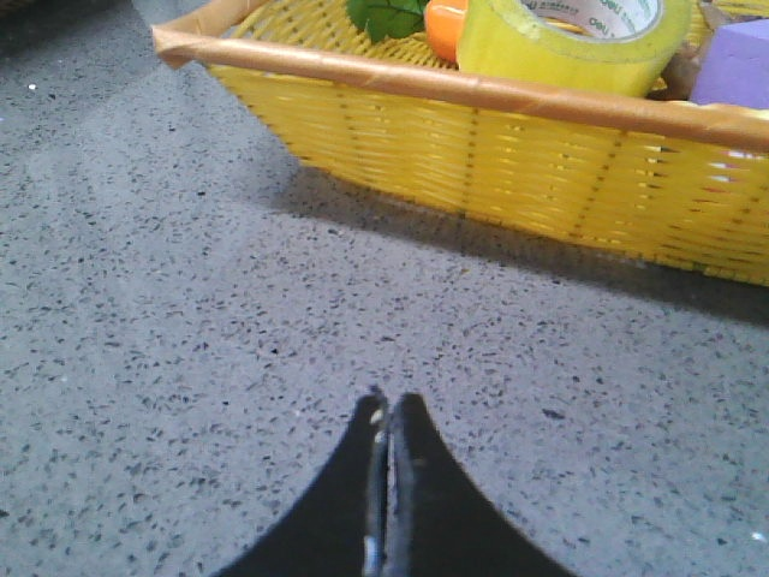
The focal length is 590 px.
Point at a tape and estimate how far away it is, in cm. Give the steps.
Position in the image: (495, 27)
Endpoints: (458, 48), (677, 48)
Size in pixels = 677 - 458 = 219 px
Actual size ≈ 10.4 cm
Depth = focal length * actual size / size in pixels = 590 * 10.4 / 219 = 28.0 cm
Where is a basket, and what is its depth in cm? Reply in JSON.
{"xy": [661, 183], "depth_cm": 18.7}
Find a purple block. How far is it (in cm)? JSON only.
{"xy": [733, 77], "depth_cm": 28.8}
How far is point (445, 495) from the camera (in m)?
0.078
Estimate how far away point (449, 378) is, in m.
0.179
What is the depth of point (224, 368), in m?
0.173
